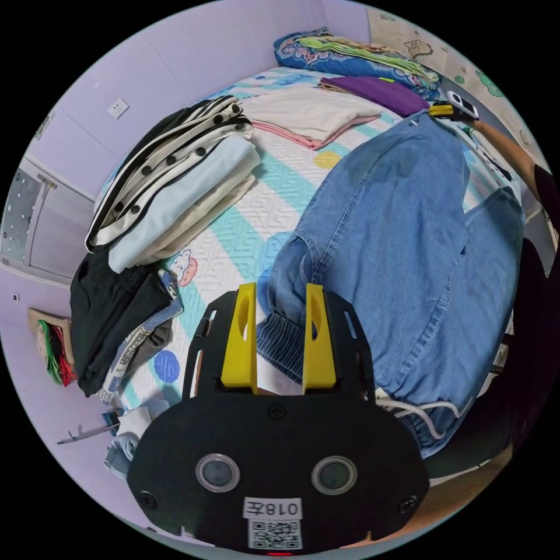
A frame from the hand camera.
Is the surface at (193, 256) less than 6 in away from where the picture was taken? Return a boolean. False
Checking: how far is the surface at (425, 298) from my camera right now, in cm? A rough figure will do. 21
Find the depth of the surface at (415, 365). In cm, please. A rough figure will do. 20
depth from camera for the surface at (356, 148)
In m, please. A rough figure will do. 0.29
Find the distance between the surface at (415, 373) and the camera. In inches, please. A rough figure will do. 8
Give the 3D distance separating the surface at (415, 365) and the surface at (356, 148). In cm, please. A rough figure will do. 47
